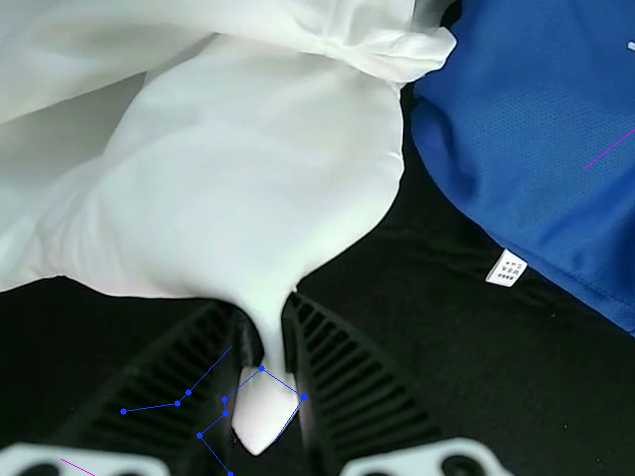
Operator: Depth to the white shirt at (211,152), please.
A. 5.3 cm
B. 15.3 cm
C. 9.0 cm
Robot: B
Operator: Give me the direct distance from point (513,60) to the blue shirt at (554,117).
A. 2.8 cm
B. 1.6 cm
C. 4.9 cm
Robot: A
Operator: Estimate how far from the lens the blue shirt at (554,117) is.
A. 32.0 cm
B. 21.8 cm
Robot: B
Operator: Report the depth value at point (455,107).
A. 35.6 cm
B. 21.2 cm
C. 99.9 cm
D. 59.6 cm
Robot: B
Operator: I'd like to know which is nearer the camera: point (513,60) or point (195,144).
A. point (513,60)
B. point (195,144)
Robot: B
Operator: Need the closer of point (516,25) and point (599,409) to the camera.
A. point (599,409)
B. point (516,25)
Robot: B
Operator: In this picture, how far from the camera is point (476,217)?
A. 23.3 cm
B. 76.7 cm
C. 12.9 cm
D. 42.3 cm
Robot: A
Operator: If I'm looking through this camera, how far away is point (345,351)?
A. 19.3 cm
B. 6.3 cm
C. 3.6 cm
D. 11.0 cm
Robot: D
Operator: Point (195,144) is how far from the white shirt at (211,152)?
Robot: 0.5 cm.
